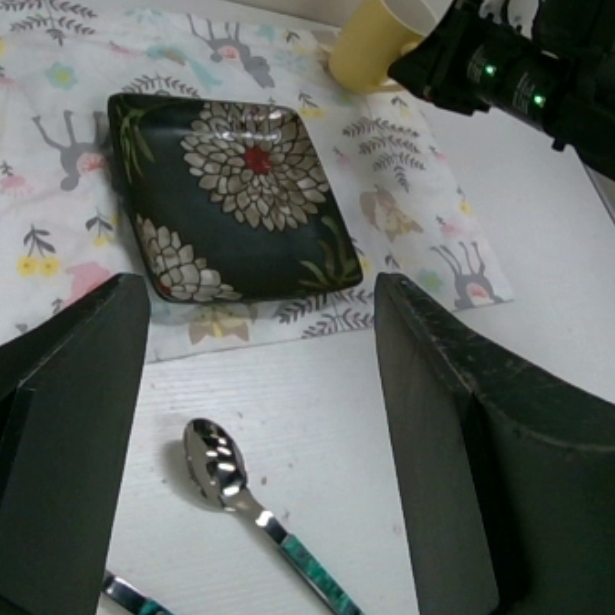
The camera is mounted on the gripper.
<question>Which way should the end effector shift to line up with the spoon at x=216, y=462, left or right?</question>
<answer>Left, judging by the image.</answer>
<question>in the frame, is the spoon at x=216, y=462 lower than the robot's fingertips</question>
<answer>Yes.</answer>
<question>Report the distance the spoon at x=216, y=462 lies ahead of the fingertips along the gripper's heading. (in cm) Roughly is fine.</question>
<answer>7 cm in the pointing direction.</answer>
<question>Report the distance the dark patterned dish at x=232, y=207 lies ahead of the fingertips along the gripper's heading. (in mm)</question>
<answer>291 mm from the fingertips.</answer>
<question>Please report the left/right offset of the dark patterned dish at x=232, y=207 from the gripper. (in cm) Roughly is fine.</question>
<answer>Around 4 cm to the left.</answer>
